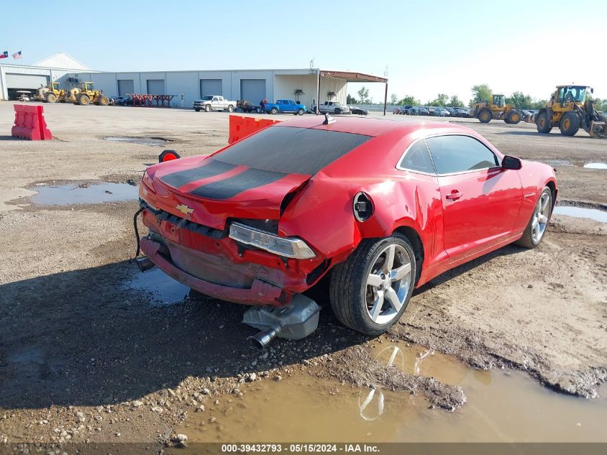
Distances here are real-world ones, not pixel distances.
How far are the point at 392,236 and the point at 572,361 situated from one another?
1525mm

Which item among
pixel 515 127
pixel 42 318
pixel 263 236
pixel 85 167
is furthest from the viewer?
pixel 515 127

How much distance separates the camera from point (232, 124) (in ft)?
44.6

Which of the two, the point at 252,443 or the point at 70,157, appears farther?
the point at 70,157

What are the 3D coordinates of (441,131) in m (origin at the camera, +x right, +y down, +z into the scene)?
(1.25, -0.87, 4.37)

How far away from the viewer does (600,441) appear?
8.70 feet

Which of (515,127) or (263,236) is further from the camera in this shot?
(515,127)

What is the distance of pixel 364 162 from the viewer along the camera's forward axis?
11.7 feet

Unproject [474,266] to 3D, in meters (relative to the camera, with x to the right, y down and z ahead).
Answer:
(1.85, 0.42, 5.24)

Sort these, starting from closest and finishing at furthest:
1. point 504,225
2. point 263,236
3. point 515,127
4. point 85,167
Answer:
point 263,236 → point 504,225 → point 85,167 → point 515,127

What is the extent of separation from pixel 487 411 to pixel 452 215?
1.70 m

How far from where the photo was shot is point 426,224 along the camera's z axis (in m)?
3.77

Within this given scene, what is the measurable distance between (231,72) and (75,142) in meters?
48.8

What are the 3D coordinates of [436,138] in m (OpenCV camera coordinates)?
(1.17, -0.79, 4.27)

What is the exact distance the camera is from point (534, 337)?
3712mm

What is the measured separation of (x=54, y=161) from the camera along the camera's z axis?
11.3 m

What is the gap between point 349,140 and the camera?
3881mm

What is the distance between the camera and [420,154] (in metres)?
4.01

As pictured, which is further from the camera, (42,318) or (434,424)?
(42,318)

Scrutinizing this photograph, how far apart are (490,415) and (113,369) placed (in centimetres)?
233

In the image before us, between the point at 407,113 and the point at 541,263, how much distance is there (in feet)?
222

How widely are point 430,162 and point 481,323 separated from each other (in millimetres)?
1388

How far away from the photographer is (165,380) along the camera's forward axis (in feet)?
9.84
